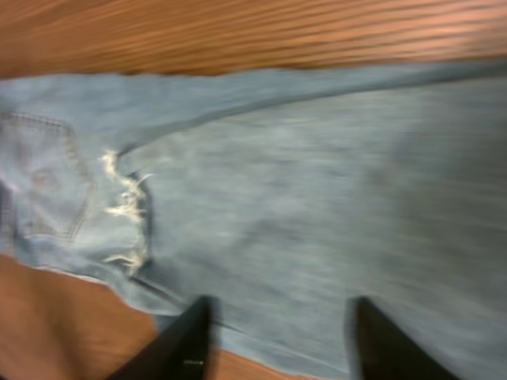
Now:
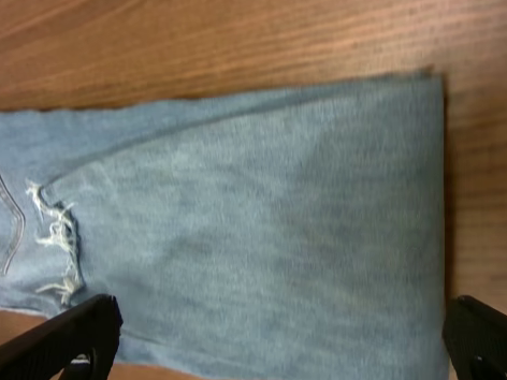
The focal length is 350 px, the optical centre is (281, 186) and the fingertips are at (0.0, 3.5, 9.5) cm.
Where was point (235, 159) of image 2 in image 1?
[348, 139]
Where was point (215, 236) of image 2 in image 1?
[308, 223]
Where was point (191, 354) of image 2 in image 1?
[268, 344]
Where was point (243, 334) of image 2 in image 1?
[333, 331]
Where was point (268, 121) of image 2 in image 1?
[394, 99]
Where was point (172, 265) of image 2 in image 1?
[253, 249]
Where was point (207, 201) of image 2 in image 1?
[305, 184]
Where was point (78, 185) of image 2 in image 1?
[157, 155]
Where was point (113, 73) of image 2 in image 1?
[207, 36]
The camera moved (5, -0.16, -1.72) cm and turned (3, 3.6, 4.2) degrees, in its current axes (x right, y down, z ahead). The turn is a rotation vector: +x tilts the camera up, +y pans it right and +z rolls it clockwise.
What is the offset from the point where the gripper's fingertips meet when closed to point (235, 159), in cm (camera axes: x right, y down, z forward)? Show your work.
Same point in image 1: (348, 139)
Lens distortion: small
Without the rotation = (348, 139) rotated by (-3, -3.6, -4.2) degrees = (322, 154)
Disparity in x = 322 - 235 = 87 px
Pixels from centre = 322 - 281 = 41 px
Depth = (focal length * move right - pixels from centre * move ahead) / disparity = (350 * 5 - 41 * (-1.72)) / 87 = (1750 - (-70.52)) / 87 = 1820.52 / 87 = 20.9 cm
Right of the camera = (x - centre x) * depth / focal length = (235 - 281) * 20.9 / 350 = -2.7 cm
Down from the camera = (y - centre y) * depth / focal length = (159 - 186) * 20.9 / 350 = -1.6 cm
From the fingertips = (right, down, depth) - fingertips = (-2.7, -1.6, 20.9) - (0.0, 3.5, 9.5) = (-2.7, -5.1, 11.4) cm
Between the fingers? no
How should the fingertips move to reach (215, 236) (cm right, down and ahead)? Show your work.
Same point in image 1: (308, 223)
Lens distortion: small
Without the rotation = (308, 223) rotated by (-3, -3.6, -4.2) degrees = (289, 240)
Disparity in x = 289 - 215 = 74 px
Pixels from centre = 289 - 281 = 8 px
Depth = (focal length * move right - pixels from centre * move ahead) / disparity = (350 * 5 - 8 * (-1.72)) / 74 = (1750 - (-13.76)) / 74 = 1763.76 / 74 = 23.8 cm
Right of the camera = (x - centre x) * depth / focal length = (215 - 281) * 23.8 / 350 = -4.5 cm
Down from the camera = (y - centre y) * depth / focal length = (236 - 186) * 23.8 / 350 = 3.4 cm
From the fingertips = (right, down, depth) - fingertips = (-4.5, 3.4, 23.8) - (0.0, 3.5, 9.5) = (-4.5, -0.1, 14.3) cm
Between the fingers? no
